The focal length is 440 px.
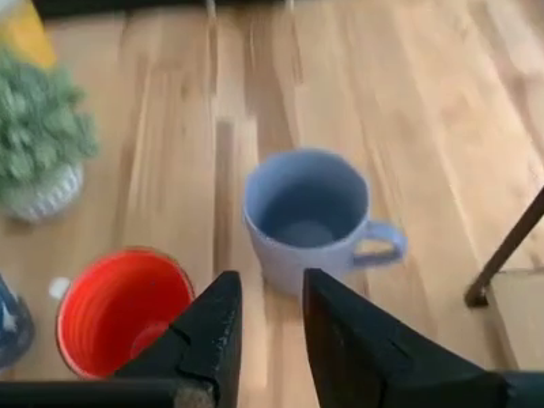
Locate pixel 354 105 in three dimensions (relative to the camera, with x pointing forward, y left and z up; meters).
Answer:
(0.490, -0.088, 0.107)

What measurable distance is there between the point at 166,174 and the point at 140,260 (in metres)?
0.178

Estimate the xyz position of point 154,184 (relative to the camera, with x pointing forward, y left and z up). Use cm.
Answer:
(44.3, 12.1, 2.0)

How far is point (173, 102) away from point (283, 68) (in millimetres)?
136

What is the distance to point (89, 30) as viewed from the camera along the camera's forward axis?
0.594 metres

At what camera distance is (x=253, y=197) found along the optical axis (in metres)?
0.327

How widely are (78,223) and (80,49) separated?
0.279m

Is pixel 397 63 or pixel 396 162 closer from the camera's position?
pixel 396 162

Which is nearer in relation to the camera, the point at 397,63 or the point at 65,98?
the point at 65,98

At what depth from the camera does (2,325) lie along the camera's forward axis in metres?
0.302

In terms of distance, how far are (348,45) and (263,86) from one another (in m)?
0.121

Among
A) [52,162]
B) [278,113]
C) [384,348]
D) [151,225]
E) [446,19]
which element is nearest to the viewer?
[384,348]

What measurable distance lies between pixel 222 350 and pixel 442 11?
0.609 meters

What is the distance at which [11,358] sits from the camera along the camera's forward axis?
0.330 meters

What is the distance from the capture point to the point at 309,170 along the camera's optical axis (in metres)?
0.340

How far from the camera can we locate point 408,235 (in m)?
0.400

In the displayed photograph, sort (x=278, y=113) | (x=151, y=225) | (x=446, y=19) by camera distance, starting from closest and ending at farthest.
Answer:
(x=151, y=225), (x=278, y=113), (x=446, y=19)

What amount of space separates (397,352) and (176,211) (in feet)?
1.228

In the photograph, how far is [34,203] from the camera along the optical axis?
382 millimetres

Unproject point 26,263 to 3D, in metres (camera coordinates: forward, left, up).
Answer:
(0.397, 0.233, -0.056)

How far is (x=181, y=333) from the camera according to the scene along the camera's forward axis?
0.069 meters

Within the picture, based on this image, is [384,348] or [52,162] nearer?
[384,348]

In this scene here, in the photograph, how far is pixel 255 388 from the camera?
0.332 metres
